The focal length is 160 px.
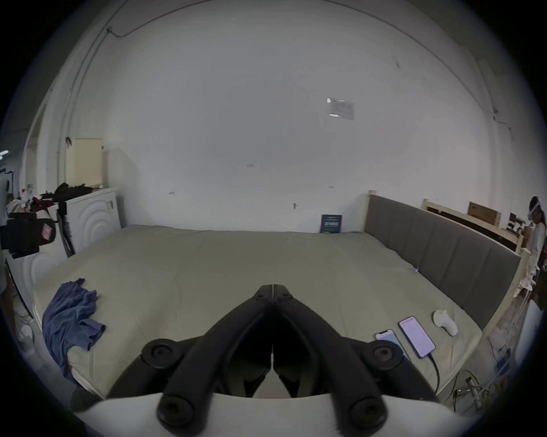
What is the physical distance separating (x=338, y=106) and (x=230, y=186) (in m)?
1.042

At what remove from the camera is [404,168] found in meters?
1.124

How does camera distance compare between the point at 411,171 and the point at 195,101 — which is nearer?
the point at 195,101

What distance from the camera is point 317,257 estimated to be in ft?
2.624

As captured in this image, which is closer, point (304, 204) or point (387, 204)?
point (387, 204)

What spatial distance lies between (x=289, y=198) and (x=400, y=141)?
46.15 inches

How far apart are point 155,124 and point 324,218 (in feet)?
5.383

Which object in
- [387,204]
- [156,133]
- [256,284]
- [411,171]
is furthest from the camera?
[411,171]

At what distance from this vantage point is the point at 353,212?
4.015ft

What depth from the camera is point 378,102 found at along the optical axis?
3.157 feet

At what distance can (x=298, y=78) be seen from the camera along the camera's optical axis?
92.5cm

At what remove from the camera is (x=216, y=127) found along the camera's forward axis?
40.30 inches

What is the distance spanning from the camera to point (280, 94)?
0.968 metres

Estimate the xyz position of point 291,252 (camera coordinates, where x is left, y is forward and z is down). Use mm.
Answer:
(-93, 848, 181)

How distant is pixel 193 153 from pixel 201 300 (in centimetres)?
104.4

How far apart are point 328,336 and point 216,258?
0.770 meters

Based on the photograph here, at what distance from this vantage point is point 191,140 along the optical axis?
1.041 m

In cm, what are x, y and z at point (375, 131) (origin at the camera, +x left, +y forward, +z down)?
(-84.4, 104.2, -72.2)

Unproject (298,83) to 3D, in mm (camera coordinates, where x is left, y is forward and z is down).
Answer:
(-187, 938, -1033)

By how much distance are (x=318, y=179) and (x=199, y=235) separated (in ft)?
3.072

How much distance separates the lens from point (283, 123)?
1.033 metres

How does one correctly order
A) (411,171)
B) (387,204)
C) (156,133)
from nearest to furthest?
(387,204), (156,133), (411,171)
